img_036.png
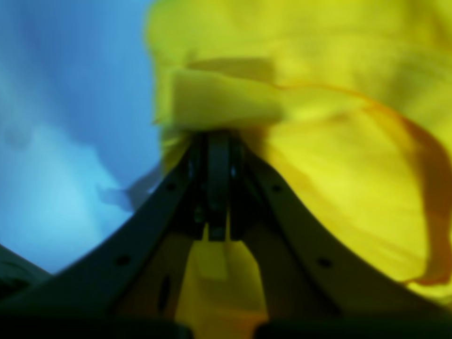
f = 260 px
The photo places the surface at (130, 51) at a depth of 13.5 cm.
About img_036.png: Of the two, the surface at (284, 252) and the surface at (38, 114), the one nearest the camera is the surface at (284, 252).
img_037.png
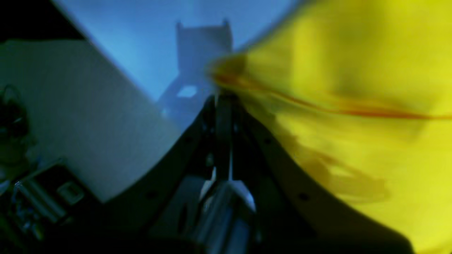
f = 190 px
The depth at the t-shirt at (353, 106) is 11.2 cm.
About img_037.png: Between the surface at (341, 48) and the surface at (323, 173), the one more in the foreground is the surface at (341, 48).
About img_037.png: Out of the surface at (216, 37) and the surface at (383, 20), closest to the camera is the surface at (383, 20).
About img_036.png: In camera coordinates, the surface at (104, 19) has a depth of 13.2 cm.
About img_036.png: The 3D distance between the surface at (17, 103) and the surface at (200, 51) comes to 13.9 cm.
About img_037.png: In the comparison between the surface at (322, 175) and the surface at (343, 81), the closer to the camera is the surface at (343, 81).
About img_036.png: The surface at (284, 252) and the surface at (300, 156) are 6.8 cm apart.
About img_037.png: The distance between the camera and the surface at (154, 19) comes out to 12.5 cm.
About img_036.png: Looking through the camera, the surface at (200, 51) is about 11.7 cm away.
